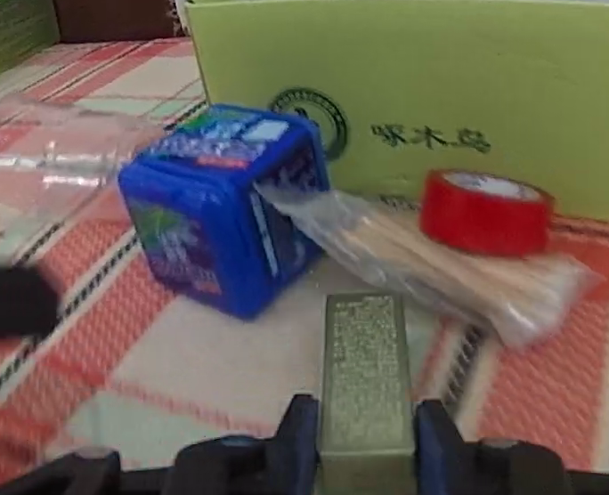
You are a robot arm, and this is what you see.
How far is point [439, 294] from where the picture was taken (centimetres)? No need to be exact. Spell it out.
Twenty centimetres.
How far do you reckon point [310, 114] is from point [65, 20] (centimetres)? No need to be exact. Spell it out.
Forty-six centimetres.
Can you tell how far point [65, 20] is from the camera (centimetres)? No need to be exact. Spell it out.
Sixty-one centimetres.
